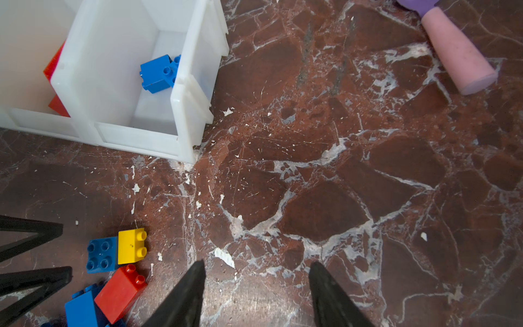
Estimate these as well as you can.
1. Would a person facing the camera need to reach to their left to get the marble?
yes
2. With a gradient filter shading the lower part of the frame, which of the blue lego at <102, 248> or the marble receives heavier shading?
the blue lego
3. If this image were spun half a turn, would the gripper appear left of the marble?
no
4. In image coordinates where y increases downward, which object has the bigger y value: the yellow lego at <131, 249> or the marble?
the yellow lego
5. If a pan meant to centre the blue lego at <102, 248> went the right way but far too far, which edge of the view would the blue lego at <102, 248> drift toward, right or left?
right
6. If air were blown at the blue lego at <102, 248> from the photo's middle outward, which way would the blue lego at <102, 248> be pushed, left or right?
left
